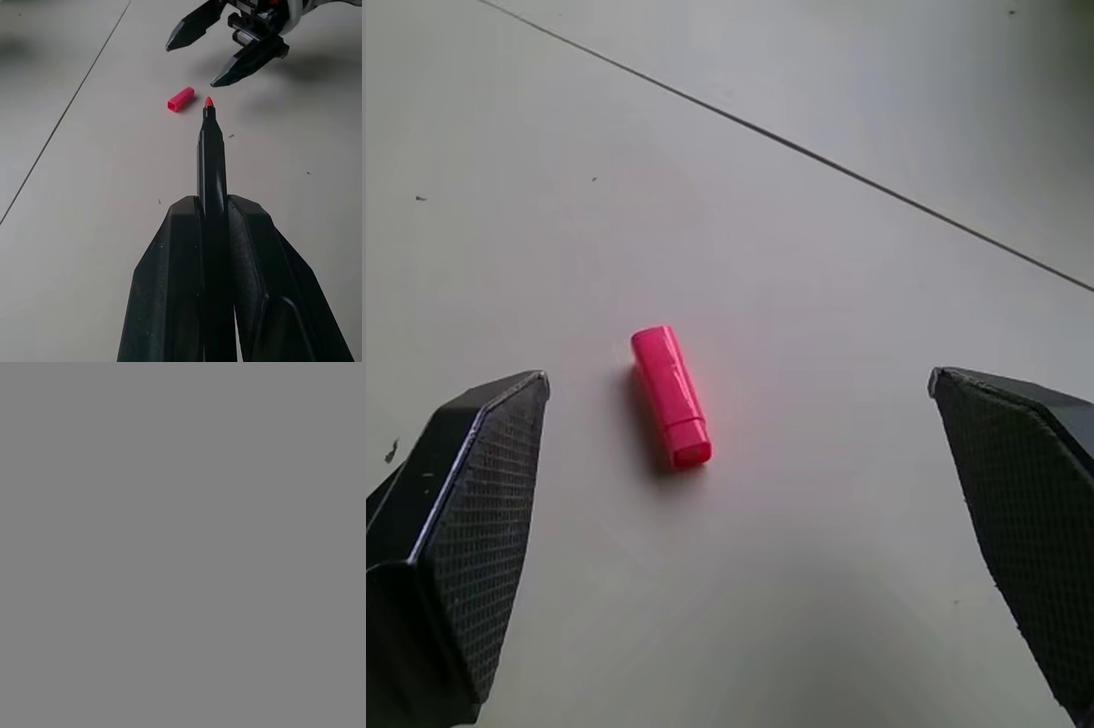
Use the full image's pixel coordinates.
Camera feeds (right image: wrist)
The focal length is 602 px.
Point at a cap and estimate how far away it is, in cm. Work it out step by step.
Position in the image: (673, 398)
Edge pixels: (649, 329), (692, 467)
Size in the image = sqrt((692 - 649)^2 + (467 - 329)^2) = 145 px
Physical size ≈ 3.4 cm
Depth = focal length * physical size / size in the image = 602 * 3.4 / 145 = 14.1 cm
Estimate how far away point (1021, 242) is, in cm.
16.6
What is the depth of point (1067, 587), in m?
0.066
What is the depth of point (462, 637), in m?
0.064
